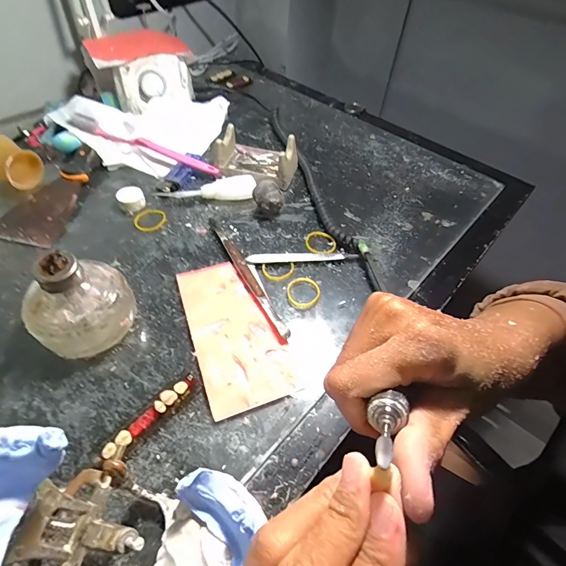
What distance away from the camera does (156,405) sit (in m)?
0.25

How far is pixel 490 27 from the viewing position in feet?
1.92

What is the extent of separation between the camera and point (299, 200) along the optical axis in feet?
1.38

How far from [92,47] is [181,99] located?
143 mm

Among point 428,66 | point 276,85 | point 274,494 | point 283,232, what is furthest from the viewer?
point 428,66

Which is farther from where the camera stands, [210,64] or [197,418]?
[210,64]

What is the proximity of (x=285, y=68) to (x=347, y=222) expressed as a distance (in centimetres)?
46.0

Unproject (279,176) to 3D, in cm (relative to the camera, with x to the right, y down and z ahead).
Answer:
(-0.5, -13.1, 42.1)

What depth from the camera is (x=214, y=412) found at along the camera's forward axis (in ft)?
0.84

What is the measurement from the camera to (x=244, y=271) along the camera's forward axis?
33.5cm

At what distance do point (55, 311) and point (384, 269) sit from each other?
0.969 ft

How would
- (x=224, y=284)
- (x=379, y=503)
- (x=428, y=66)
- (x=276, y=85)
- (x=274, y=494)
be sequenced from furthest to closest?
(x=428, y=66), (x=276, y=85), (x=224, y=284), (x=274, y=494), (x=379, y=503)

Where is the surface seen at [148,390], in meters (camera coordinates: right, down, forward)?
(-0.105, 0.084, 0.268)

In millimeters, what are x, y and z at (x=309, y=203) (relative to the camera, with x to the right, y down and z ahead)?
(33, -96, 414)

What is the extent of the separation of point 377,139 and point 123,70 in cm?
37.3

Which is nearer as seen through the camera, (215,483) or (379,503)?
(379,503)

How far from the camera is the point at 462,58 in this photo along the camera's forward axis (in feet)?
2.27

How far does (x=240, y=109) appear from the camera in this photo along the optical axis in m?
0.55

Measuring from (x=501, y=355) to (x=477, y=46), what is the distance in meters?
0.71

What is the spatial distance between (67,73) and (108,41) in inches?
4.14

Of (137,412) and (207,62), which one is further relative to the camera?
(207,62)

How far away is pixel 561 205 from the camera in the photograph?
740mm

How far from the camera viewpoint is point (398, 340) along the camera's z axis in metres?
0.15
